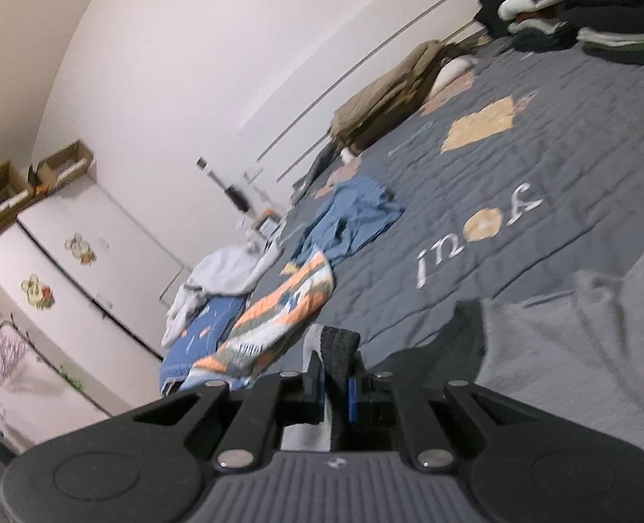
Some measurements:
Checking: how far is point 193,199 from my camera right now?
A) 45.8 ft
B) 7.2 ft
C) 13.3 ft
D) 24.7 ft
B)
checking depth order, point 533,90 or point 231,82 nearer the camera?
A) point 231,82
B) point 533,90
B)
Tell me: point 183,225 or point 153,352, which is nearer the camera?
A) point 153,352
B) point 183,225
A)
